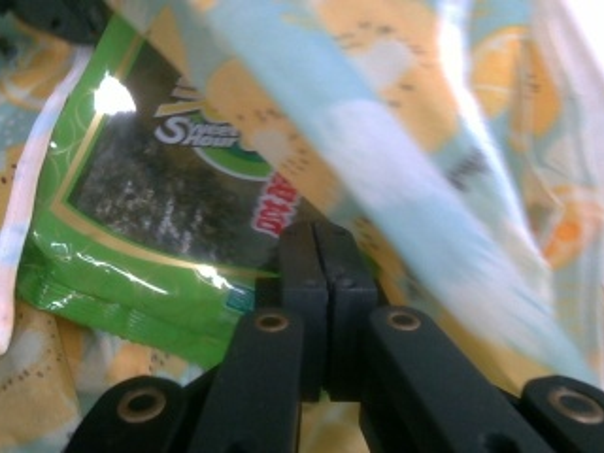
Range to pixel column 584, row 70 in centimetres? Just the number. 13.1
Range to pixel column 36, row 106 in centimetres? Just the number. 11.2
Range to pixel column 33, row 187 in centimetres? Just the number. 10.6
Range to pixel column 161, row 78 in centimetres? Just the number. 11.7
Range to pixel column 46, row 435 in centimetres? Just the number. 9.4
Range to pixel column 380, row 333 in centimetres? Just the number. 6.8
